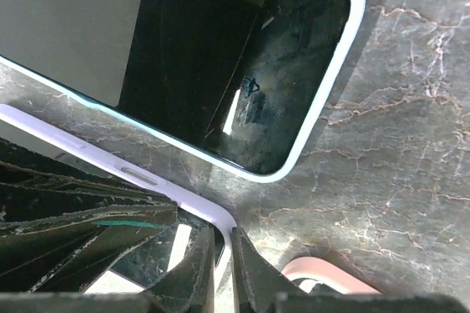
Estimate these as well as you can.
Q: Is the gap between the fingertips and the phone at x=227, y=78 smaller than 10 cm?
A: yes
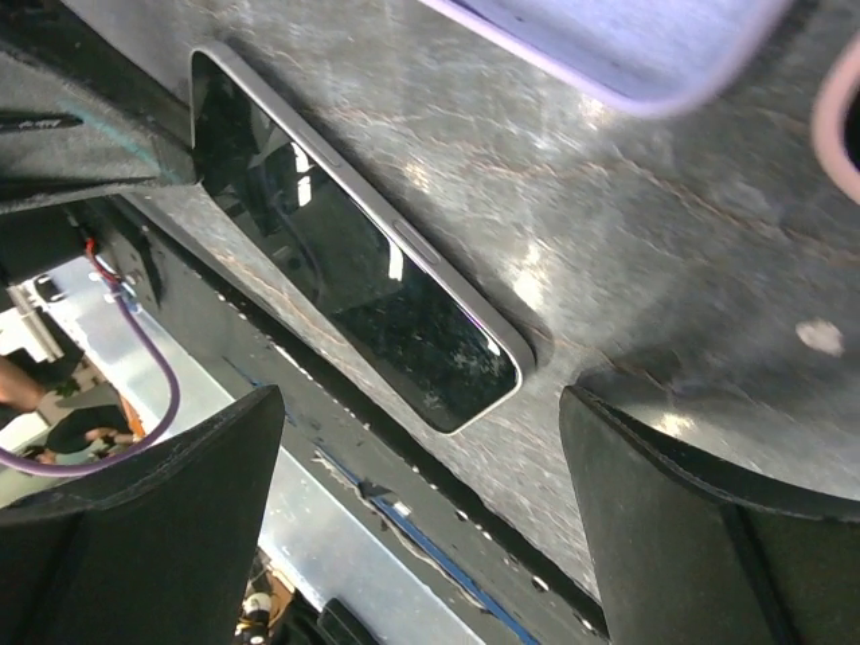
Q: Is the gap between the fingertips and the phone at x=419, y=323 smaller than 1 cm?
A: no
